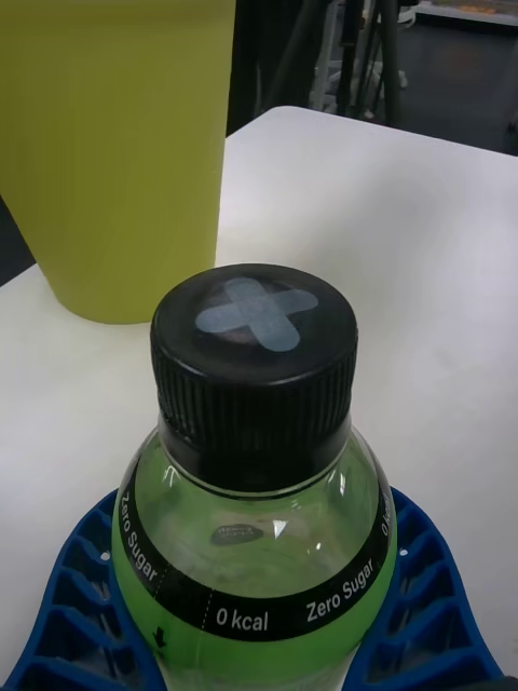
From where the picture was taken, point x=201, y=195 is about 317 millimetres away.
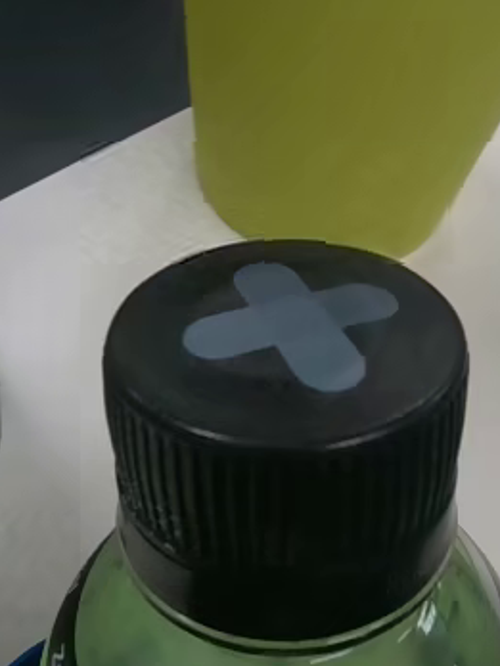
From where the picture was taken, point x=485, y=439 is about 369 millimetres away.
